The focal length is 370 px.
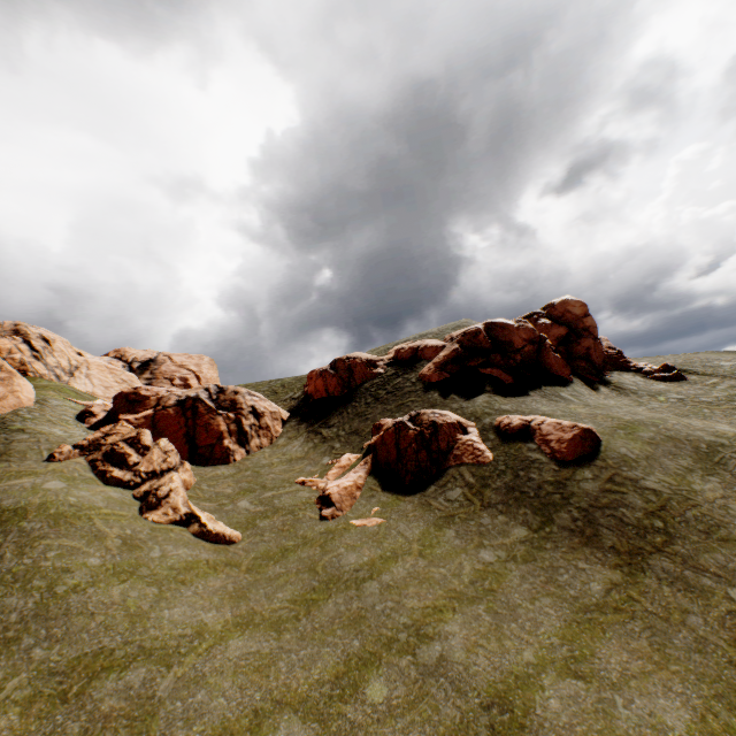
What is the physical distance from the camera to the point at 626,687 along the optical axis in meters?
9.41

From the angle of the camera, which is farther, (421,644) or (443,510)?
(443,510)

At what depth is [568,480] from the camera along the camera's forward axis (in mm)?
16766

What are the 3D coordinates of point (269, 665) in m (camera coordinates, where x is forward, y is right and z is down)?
(10.59, -2.83, 8.56)

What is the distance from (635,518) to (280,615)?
13.9 metres

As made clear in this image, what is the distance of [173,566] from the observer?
551 inches

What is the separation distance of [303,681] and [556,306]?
36.5m

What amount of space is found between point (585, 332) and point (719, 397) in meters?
10.9

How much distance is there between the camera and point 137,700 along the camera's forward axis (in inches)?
368

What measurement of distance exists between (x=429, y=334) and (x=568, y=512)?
75.7 ft

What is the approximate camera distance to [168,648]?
35.4 feet

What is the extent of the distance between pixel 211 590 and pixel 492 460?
13995 millimetres

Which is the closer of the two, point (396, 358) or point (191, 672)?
point (191, 672)

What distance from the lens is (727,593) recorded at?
37.2ft

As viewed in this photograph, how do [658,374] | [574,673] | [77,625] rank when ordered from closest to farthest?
1. [574,673]
2. [77,625]
3. [658,374]

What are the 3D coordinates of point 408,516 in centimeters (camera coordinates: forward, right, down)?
(1745, 194, 706)

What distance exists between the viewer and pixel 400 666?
411 inches

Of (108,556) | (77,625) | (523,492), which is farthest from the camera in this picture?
(523,492)

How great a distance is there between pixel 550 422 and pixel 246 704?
17462mm

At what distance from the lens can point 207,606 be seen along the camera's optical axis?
492 inches

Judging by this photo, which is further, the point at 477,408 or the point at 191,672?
the point at 477,408

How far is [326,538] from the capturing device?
54.2 ft

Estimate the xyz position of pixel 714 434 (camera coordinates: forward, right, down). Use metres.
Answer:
(19.73, 18.59, 3.55)
